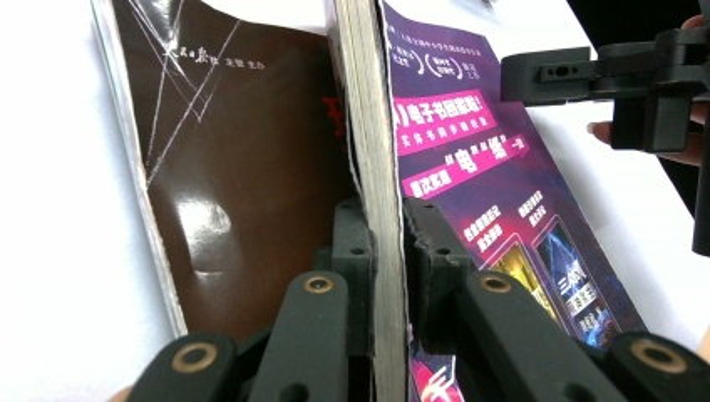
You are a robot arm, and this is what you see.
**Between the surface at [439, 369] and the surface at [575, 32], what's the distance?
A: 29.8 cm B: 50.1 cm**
B

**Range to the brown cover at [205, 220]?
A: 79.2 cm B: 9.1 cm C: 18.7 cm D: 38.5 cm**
B

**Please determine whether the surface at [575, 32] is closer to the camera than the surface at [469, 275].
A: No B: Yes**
A

